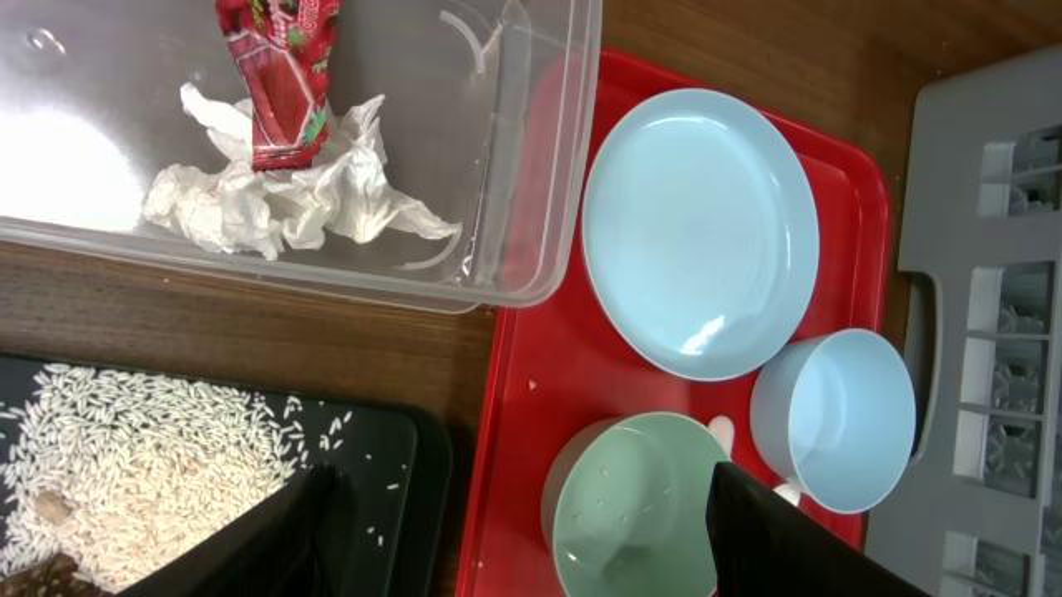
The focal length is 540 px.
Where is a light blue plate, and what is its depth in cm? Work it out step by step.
Pixel: (699, 206)
Edge pixels: (700, 90), (700, 378)
Size in the image = 378 - 90 = 288 px
Real size: about 18.4 cm
Depth = focal length * real size / size in the image = 540 * 18.4 / 288 = 34.5 cm
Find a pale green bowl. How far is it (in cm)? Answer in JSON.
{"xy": [628, 483], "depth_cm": 33.2}
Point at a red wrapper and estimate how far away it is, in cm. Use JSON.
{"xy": [277, 32], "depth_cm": 24.0}
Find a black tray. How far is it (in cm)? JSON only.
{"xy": [395, 433], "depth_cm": 28.4}
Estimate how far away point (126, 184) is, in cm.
24.4
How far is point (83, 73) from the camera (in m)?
0.24
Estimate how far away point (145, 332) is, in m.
0.25
